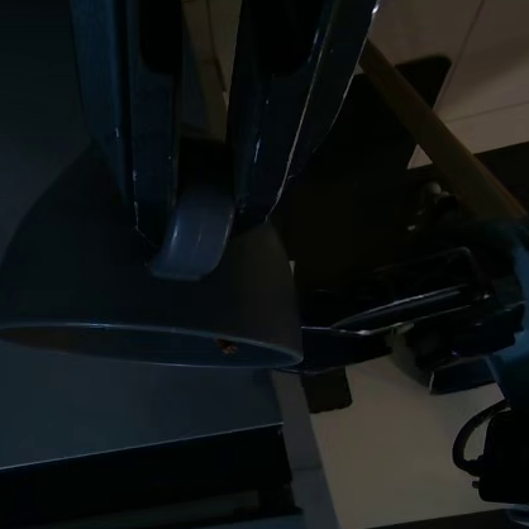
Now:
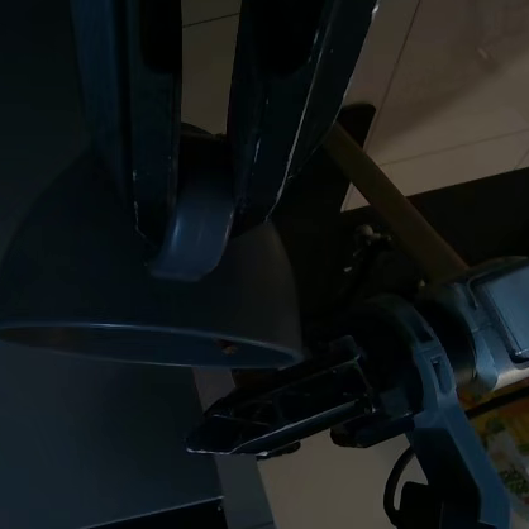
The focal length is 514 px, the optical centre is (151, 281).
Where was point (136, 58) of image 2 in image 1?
on the gripper
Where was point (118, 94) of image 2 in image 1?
on the gripper
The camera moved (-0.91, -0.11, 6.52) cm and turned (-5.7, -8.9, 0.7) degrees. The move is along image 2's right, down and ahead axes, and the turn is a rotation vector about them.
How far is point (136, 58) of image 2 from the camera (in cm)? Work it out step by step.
Match in image 1: it moves with the camera, so can't triangulate
Depth by eye ≈ 6.4 cm
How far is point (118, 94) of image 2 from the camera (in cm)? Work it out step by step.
Match in image 1: it moves with the camera, so can't triangulate
Depth by eye ≈ 6.9 cm
